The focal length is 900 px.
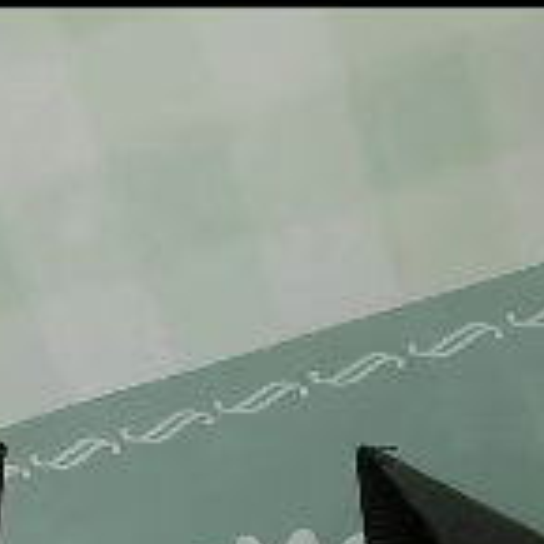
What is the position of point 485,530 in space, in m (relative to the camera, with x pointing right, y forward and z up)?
(0.022, 0.091, -0.026)

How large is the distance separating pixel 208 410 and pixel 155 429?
2.0 cm

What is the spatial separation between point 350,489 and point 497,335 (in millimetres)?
77

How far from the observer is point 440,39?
0.293 meters

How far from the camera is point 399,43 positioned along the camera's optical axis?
29.2 centimetres

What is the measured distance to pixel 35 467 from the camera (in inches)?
12.57

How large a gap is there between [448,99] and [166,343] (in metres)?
0.123

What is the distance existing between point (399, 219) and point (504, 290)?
0.046 meters

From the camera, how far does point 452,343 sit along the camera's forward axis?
0.323m

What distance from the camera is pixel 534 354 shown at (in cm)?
32.7

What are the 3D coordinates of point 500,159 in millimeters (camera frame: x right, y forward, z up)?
(75, 307, 37)

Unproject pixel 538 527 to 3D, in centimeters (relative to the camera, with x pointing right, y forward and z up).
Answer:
(10.1, 34.5, -9.7)

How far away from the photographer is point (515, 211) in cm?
31.2

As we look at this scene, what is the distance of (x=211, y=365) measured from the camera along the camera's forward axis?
316 mm

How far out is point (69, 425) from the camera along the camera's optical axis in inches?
12.45

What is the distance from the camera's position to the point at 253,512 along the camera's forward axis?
33.2cm

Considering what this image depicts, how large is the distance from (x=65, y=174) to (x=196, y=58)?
5.6cm

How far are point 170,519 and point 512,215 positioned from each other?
16.3 cm
